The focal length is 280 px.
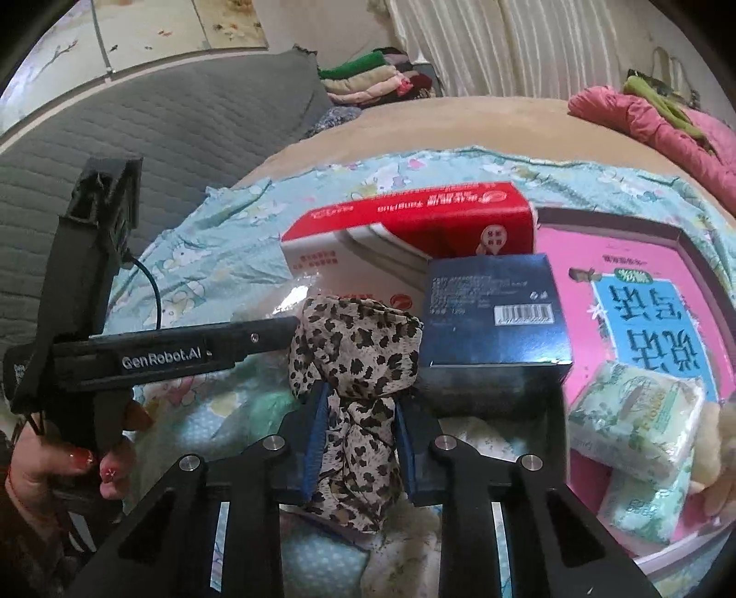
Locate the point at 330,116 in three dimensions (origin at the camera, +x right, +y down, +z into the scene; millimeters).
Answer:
(-172, -1047, 1230)

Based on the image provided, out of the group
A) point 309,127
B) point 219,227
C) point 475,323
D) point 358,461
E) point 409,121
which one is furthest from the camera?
point 309,127

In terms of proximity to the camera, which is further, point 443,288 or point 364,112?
point 364,112

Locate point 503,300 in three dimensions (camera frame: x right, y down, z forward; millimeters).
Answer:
(69, -7, 129)

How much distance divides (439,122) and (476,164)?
440 millimetres

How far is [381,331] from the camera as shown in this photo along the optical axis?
0.388 ft

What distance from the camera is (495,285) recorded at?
0.446 feet

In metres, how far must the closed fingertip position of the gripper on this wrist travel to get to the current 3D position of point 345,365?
0.021

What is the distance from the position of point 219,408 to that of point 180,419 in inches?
1.70

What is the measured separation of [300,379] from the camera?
135 mm

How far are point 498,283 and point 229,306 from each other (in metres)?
0.283

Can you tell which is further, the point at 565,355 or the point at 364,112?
the point at 364,112

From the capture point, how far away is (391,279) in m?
0.192

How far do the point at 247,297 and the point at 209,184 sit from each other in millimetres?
644

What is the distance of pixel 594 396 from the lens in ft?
0.344

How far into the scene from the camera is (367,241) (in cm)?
17.9

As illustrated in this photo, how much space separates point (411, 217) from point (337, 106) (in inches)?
72.75

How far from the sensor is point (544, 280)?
0.415 ft

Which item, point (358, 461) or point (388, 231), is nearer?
point (358, 461)

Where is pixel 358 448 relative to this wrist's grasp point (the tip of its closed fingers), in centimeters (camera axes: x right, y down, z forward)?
(-0.3, 1.3, -3.2)

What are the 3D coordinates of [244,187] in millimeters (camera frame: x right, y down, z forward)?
(-309, -330, 641)

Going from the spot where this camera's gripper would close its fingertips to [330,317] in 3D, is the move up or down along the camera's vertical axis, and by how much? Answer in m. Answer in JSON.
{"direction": "up", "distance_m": 0.035}

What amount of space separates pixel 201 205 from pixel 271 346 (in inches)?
28.97

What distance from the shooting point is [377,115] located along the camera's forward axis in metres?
1.063

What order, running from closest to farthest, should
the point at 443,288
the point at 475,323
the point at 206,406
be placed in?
the point at 475,323 → the point at 443,288 → the point at 206,406

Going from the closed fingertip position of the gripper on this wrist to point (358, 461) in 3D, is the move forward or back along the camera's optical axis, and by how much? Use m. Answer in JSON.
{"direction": "back", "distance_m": 0.035}

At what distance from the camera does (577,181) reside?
31.0cm
